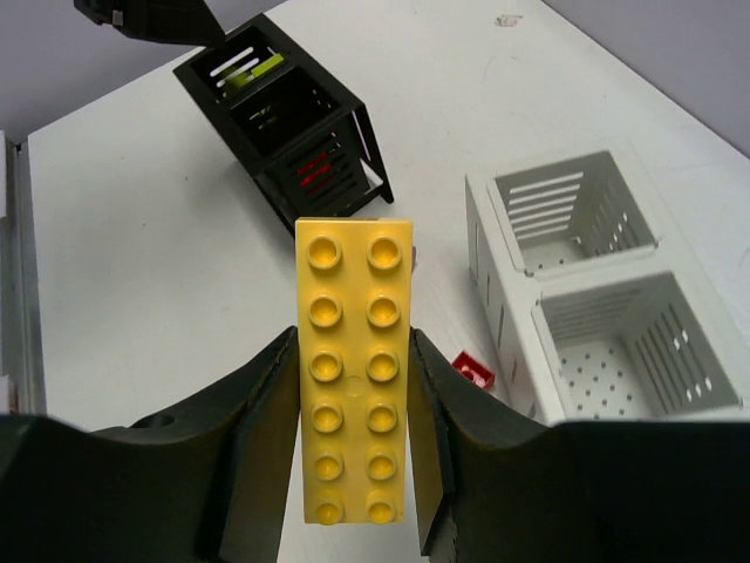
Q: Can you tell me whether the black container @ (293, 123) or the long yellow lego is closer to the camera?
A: The long yellow lego
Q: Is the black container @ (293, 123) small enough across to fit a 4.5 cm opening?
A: No
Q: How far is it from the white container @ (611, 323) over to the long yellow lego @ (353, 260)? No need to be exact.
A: 25 cm
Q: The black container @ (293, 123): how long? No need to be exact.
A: 21 cm
